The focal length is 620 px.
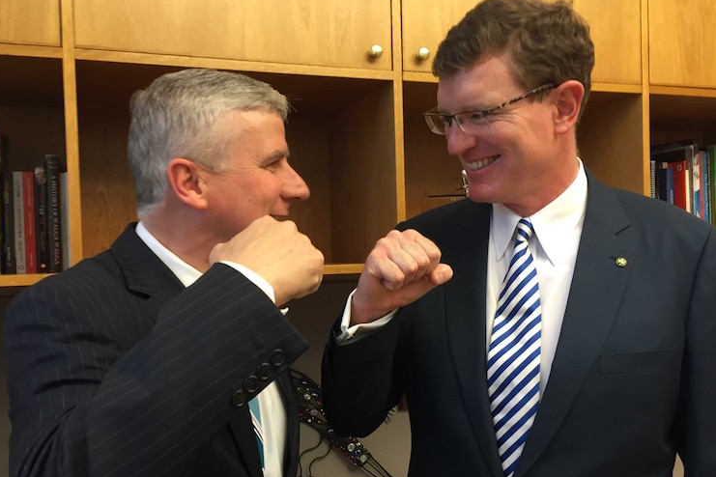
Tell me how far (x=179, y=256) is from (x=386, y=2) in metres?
0.88

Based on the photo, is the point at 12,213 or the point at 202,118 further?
the point at 12,213

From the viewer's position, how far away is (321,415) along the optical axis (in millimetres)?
1928

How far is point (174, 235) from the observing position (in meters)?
1.05

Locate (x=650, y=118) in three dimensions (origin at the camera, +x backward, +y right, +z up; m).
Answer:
(-2.17, 1.02, 0.42)

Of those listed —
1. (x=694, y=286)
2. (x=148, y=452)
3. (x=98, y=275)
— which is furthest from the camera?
(x=694, y=286)

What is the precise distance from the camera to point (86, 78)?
4.83 feet

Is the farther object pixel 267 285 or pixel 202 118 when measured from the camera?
pixel 202 118

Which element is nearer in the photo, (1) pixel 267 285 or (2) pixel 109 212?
(1) pixel 267 285

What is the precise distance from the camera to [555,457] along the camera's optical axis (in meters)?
1.00

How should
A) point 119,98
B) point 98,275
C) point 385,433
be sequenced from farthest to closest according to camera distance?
point 385,433, point 119,98, point 98,275

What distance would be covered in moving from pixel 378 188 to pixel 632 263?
0.73 metres

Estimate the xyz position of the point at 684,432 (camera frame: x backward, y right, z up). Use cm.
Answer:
(-108, 57, -34)

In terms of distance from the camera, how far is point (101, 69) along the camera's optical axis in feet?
4.60

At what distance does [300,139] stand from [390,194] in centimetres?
50

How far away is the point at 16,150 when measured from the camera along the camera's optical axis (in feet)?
5.50

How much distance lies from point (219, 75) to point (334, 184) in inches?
34.8

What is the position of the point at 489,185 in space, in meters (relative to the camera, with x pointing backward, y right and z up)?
(-1.13, 0.24, 0.10)

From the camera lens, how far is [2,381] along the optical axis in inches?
67.0

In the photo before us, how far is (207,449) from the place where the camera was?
0.90m

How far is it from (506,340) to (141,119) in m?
0.75

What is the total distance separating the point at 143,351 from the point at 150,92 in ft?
1.86

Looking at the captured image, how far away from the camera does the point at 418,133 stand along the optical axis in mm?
2070
